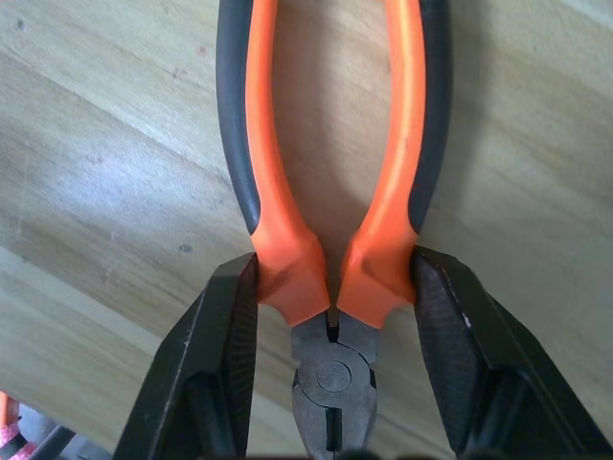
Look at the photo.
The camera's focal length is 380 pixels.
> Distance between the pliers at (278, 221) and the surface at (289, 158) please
24 mm.
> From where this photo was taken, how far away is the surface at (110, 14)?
103 mm.
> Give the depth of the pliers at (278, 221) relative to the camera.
89 mm.
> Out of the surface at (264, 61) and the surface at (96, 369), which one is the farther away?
The surface at (96, 369).
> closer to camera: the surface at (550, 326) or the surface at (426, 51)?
The surface at (426, 51).
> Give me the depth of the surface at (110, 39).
104 mm.
